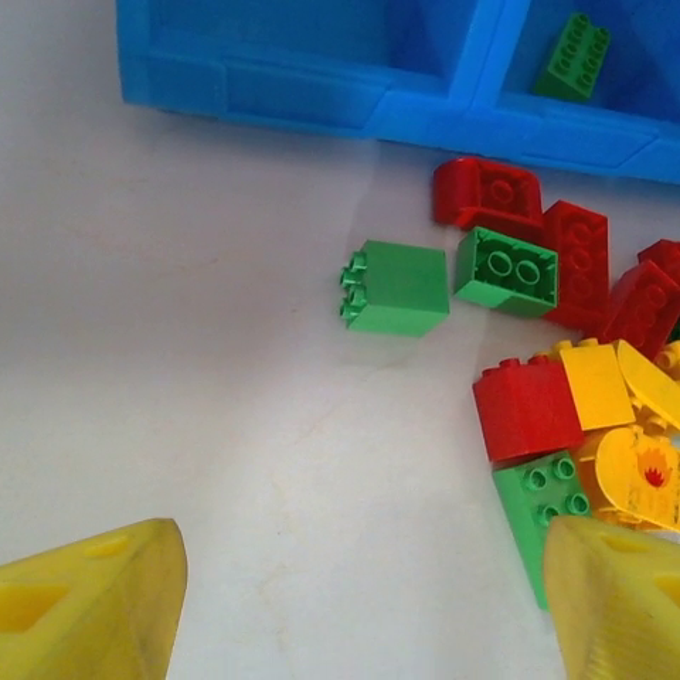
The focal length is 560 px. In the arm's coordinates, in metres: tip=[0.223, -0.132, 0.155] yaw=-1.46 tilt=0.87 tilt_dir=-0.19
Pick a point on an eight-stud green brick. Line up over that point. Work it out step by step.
Eight-stud green brick: at (570, 74)
Spot straight below the gripper: (246, 552)
Offset right in the image ≈ 0.177 m
Offset up in the image ≈ 0.272 m
Image right, in the arm's axes = (cos(yaw), sin(yaw)) = (cos(-1.46), sin(-1.46)) = (0.111, -0.994)
Image up, in the arm's axes = (-sin(yaw), cos(yaw)) = (0.994, 0.111)
Move = offset right × image right + offset up × image up = 0.177 × (0.111, -0.994) + 0.272 × (0.994, 0.111) = (0.290, -0.146) m
New position = tip + move = (0.223, -0.132) + (0.290, -0.146) = (0.513, -0.278) m
Length of the move = √(0.290² + (-0.146)²) = 0.325 m
Lined up already (within 0.02 m)? 0.325 ≥ 0.02, so no
